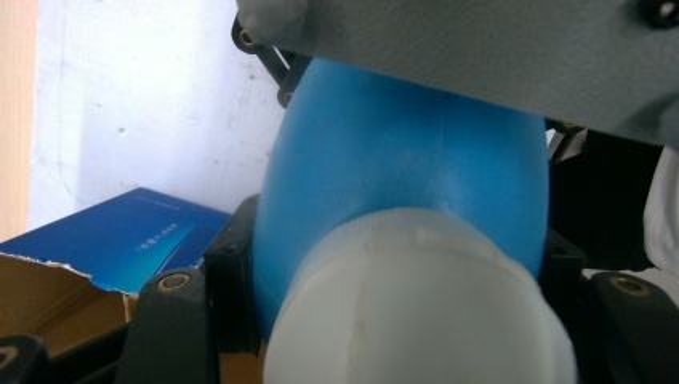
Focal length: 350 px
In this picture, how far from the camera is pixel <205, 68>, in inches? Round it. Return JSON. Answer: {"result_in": 13}
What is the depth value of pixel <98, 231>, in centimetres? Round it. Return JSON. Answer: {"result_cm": 27}
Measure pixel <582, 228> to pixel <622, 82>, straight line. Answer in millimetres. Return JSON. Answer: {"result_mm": 537}
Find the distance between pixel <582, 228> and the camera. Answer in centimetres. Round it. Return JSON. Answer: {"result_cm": 48}
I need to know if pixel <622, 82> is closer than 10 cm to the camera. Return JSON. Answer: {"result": true}
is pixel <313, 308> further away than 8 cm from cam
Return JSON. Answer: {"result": false}
